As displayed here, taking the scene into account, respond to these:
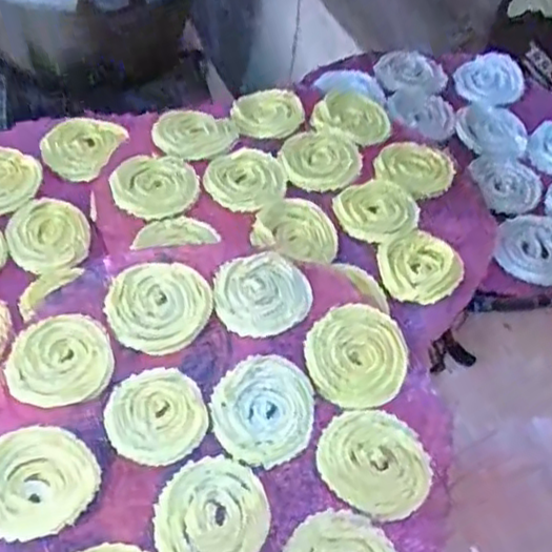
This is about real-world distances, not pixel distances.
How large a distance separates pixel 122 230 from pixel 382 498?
310 mm

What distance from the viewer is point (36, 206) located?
620 mm

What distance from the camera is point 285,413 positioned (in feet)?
1.72

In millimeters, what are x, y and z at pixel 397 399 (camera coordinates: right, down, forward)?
(93, 94, 548)

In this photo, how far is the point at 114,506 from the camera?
0.47 meters

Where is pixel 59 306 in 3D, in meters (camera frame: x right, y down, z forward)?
(-0.166, 0.023, 0.546)

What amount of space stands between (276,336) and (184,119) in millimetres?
270

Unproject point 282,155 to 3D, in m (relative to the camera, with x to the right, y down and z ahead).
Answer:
(0.006, -0.117, 0.699)

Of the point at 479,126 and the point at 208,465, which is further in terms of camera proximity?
the point at 479,126

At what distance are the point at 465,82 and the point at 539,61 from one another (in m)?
0.09

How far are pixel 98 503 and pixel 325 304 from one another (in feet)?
0.76

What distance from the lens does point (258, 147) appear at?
70.1cm

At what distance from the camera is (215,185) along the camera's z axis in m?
0.65

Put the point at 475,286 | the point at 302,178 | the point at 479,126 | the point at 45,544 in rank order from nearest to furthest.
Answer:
1. the point at 45,544
2. the point at 475,286
3. the point at 302,178
4. the point at 479,126

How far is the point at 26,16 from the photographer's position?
1164 millimetres

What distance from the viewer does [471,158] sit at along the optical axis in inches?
28.75

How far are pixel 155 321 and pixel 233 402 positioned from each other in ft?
0.29

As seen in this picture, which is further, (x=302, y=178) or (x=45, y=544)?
(x=302, y=178)

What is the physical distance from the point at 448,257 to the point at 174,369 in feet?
0.82

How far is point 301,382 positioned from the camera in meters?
0.54

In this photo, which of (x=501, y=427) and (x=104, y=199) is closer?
(x=501, y=427)

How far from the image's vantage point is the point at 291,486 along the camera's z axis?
493 mm

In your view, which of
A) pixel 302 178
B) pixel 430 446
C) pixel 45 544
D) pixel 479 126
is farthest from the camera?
pixel 479 126
